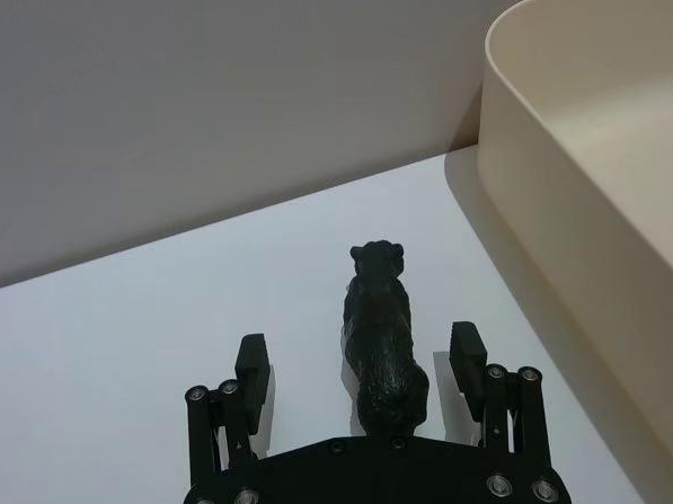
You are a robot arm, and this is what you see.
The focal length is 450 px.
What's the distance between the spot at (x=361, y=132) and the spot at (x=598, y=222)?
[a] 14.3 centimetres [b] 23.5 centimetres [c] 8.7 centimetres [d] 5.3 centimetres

[a] 14.3 centimetres

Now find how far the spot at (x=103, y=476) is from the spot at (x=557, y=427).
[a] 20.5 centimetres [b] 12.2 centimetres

[a] 20.5 centimetres

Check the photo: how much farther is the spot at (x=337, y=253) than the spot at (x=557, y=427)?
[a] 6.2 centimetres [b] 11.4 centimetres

[a] 6.2 centimetres

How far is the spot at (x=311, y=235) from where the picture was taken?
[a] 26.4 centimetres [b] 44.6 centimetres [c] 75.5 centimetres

[a] 26.4 centimetres

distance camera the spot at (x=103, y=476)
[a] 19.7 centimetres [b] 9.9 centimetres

[a] 19.7 centimetres

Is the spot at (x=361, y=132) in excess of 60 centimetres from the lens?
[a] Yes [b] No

[b] No

